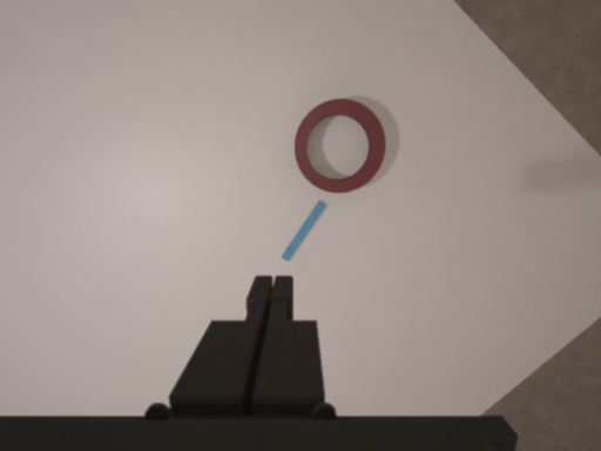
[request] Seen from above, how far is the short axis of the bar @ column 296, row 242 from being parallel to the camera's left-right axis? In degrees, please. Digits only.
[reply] 31
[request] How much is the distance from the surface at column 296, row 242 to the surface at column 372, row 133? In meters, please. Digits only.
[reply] 0.16
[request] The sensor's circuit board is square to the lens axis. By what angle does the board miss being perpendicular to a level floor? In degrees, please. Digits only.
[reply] 76
